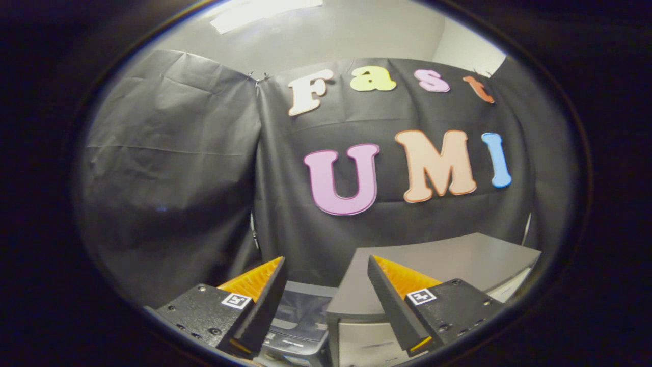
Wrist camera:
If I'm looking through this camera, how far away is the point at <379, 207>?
31.2cm.
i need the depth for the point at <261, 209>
Depth: 37.9cm.
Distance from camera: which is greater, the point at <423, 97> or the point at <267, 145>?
I think the point at <267, 145>.
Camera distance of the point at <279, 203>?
37.0cm, roughly.
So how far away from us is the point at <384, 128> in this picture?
That's 31.0cm.
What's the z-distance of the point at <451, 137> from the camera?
The point at <451, 137> sits about 26.7cm away.
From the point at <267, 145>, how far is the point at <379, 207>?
Roughly 31.3cm.
